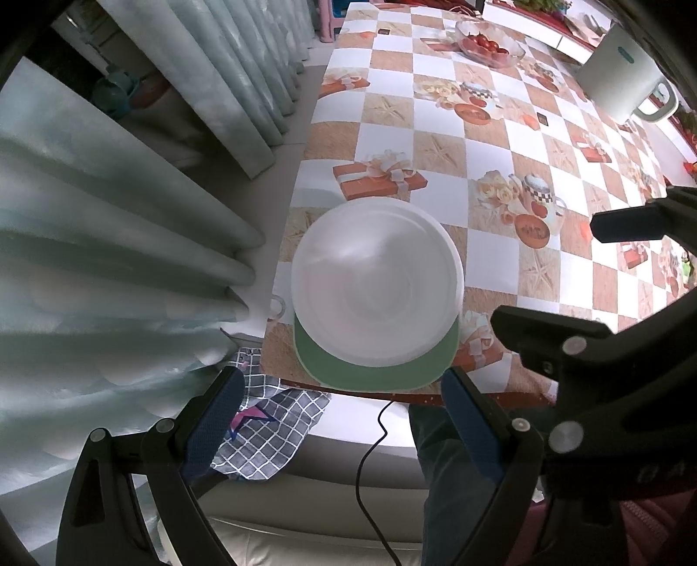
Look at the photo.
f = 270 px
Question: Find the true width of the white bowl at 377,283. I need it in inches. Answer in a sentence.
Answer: Width-wise, the white bowl at 377,283 comes in at 4.8 in.

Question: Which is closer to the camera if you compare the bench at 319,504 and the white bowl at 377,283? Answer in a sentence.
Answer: The bench at 319,504 and the white bowl at 377,283 differ in depth, and the closer of them is the white bowl.

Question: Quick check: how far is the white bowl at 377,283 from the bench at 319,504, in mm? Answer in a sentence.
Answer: The actual distance between the white bowl at 377,283 and the bench at 319,504 is close to 592 mm.

